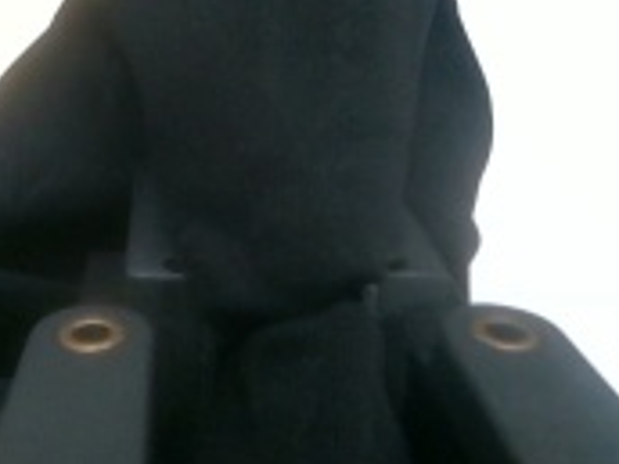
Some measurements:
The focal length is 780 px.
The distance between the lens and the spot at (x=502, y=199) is 0.49 metres.
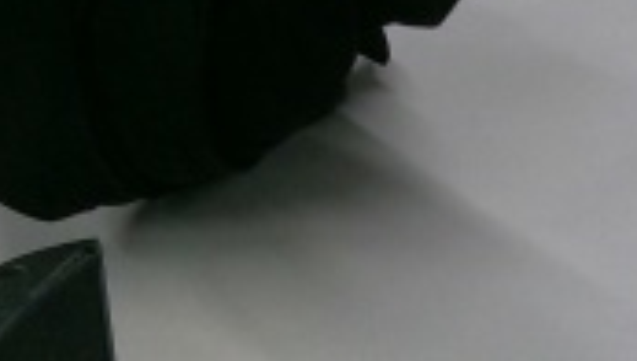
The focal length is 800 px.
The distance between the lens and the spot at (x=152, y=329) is 0.27 metres.
